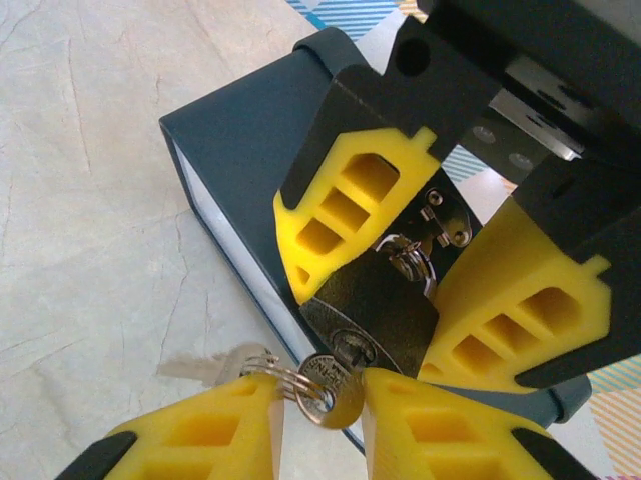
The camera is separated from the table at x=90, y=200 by 19.9 cm.
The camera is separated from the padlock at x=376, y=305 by 10.1 cm.
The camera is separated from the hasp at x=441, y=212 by 13.3 cm.
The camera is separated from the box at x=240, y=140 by 13.5 cm.
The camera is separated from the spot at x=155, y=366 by 19.1 cm.
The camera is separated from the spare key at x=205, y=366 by 21.1 cm.
